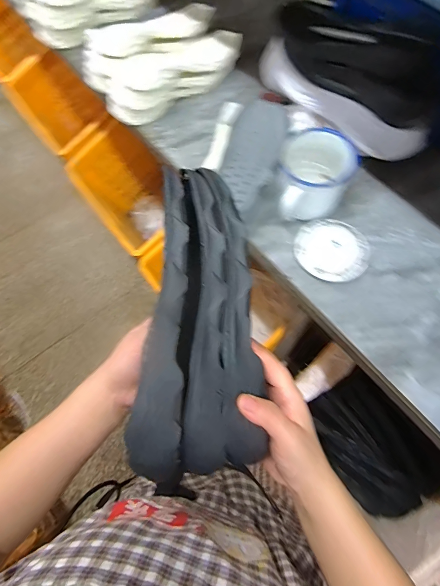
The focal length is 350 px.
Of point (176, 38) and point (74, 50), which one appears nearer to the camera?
point (176, 38)

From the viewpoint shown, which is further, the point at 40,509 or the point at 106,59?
the point at 106,59

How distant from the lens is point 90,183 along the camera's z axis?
1332 mm

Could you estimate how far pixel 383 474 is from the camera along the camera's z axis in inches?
38.22

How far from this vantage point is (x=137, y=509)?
0.330 metres

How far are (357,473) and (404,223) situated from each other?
2.486 ft

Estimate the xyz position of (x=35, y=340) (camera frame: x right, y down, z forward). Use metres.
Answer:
(-0.800, 0.208, 1.517)

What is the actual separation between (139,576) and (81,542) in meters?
0.054

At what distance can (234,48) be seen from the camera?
0.670m

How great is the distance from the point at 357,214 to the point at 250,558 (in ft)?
1.626

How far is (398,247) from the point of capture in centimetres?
54.8

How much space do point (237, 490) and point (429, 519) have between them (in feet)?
2.283

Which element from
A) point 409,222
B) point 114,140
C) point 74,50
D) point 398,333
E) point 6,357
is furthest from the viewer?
point 6,357

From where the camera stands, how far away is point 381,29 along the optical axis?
52.1 cm

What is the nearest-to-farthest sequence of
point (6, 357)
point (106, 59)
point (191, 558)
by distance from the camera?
point (191, 558) < point (106, 59) < point (6, 357)

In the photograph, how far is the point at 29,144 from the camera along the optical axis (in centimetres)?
199.6

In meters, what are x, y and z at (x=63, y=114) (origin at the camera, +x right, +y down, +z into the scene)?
(-0.731, -0.835, 1.637)

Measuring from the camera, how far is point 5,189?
1908 mm

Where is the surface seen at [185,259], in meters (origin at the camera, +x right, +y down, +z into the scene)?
(-0.029, -0.028, 0.291)

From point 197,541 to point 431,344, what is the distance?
15.81 inches

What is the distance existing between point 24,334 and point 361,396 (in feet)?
4.504

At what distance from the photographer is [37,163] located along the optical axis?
193.6 centimetres
